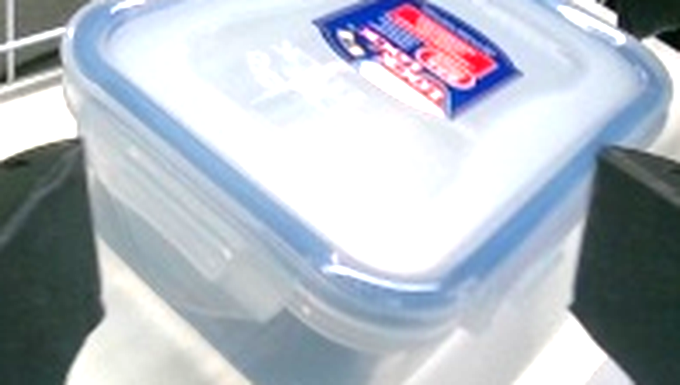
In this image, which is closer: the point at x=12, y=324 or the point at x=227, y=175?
The point at x=12, y=324.
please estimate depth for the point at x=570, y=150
16.4 cm.
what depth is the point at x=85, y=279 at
10.7 cm.
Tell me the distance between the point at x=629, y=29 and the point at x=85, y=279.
17.7 cm.
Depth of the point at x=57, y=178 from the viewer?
9.6 cm.
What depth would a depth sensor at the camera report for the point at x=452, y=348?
17.2 cm.
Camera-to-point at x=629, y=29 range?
22.3 cm.
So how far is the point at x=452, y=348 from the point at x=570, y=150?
5.1 cm.
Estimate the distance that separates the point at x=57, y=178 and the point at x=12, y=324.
2.3 cm.
